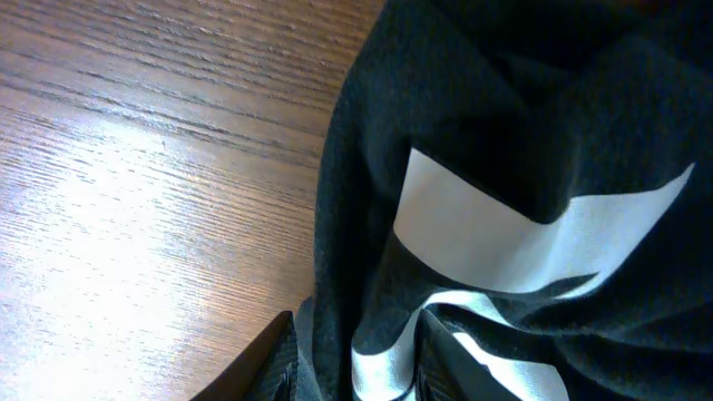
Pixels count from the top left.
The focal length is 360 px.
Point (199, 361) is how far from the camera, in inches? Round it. About 7 inches
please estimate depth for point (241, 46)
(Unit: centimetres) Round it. About 10 centimetres
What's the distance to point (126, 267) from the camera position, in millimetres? About 151 millimetres
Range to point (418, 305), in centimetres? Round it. About 8 centimetres
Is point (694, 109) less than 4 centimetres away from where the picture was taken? No
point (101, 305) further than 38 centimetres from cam No
